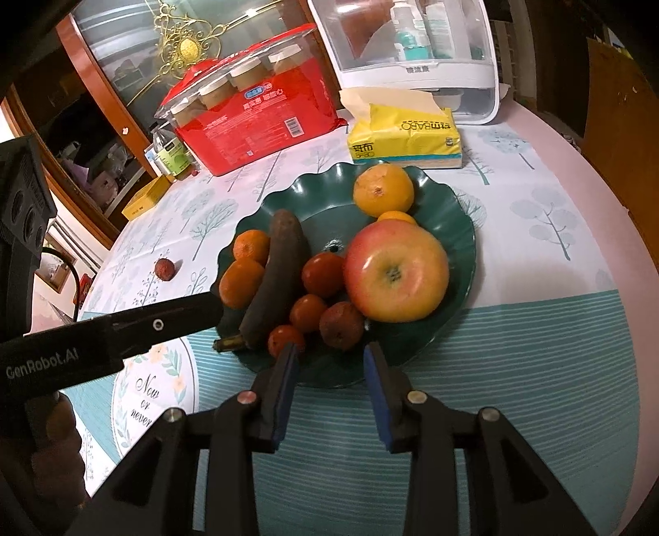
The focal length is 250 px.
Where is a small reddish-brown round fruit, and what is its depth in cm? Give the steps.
Location: (287, 334)
Edges: (267, 344), (303, 337)
Size in the image = √((303 − 267)² + (344 − 337)²) = 37 px
True size ≈ 2.6 cm
Depth = focal length × true size / size in the image = 250 × 2.6 / 37 = 17.6 cm
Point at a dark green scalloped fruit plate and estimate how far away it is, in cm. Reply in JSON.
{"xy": [321, 200], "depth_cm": 27.4}
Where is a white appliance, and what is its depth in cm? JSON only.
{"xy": [474, 101], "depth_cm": 26.7}
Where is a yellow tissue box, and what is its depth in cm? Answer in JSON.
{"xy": [147, 198], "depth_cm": 54.2}
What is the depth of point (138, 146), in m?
0.565
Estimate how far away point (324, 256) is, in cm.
19.0
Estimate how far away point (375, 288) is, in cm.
14.1
